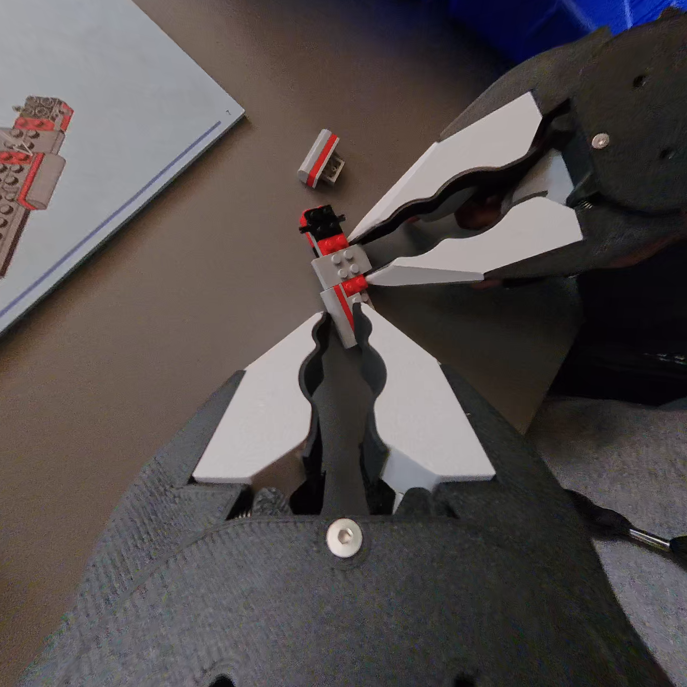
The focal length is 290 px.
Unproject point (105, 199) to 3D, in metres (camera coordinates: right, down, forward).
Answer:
(-0.094, -0.057, 0.114)

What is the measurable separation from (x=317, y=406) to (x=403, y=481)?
0.08m

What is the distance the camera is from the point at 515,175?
0.465ft

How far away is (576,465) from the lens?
8.21 inches

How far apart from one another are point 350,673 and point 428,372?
2.78 inches

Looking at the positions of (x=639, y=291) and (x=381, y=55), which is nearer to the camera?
(x=381, y=55)

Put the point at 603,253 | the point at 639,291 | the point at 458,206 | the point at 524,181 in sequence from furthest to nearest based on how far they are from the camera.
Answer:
the point at 639,291, the point at 458,206, the point at 524,181, the point at 603,253

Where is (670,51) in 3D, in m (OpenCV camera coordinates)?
(0.123, -0.110, 0.108)

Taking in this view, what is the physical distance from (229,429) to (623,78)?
0.629 ft

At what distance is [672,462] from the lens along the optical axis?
0.18 meters

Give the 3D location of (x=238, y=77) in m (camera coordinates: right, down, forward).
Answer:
(-0.054, -0.135, 0.146)

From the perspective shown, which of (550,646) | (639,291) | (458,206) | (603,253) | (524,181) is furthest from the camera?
(639,291)

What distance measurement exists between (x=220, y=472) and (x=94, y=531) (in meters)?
0.08

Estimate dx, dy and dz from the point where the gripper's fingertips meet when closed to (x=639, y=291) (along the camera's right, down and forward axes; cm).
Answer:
(23.2, -2.4, 7.4)

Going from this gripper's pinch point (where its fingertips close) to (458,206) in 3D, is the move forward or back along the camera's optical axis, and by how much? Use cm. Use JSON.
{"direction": "forward", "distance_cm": 2.7}

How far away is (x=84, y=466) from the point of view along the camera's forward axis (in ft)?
0.34

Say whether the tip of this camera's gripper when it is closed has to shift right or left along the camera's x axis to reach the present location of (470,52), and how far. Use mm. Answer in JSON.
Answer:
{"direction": "right", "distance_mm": 106}

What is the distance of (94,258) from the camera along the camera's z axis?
0.11 m

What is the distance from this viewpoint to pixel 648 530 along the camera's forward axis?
0.17 metres

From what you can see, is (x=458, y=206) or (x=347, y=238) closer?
(x=347, y=238)

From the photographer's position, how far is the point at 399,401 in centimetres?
8.3

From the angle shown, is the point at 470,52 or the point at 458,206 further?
the point at 470,52

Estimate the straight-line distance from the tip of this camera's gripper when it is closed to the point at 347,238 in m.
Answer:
0.04

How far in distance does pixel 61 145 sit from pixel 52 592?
0.16 m

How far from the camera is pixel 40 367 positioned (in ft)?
0.34

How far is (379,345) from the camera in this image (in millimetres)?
106

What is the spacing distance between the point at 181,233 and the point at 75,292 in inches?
1.79
